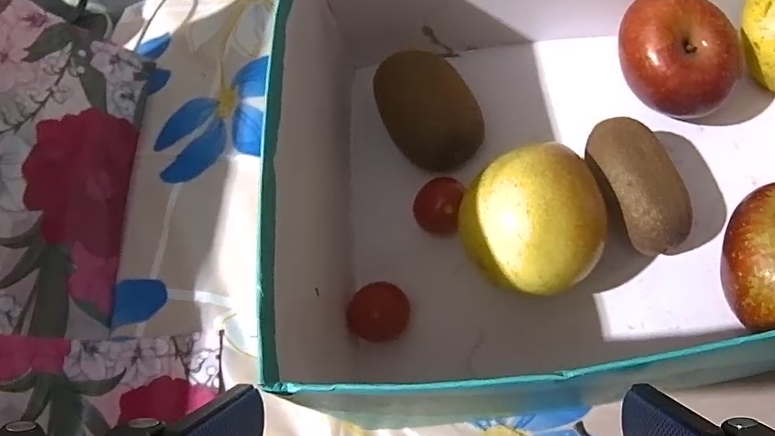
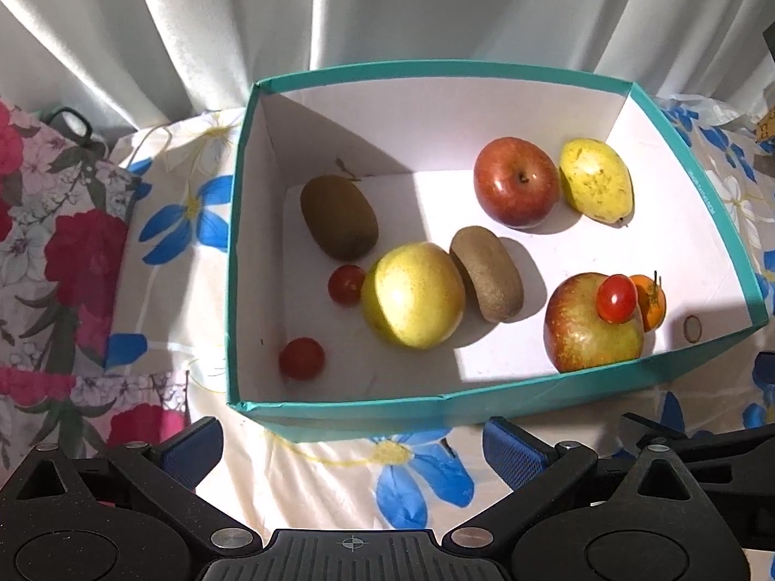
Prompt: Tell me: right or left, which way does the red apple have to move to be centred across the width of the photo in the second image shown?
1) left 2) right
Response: 1) left

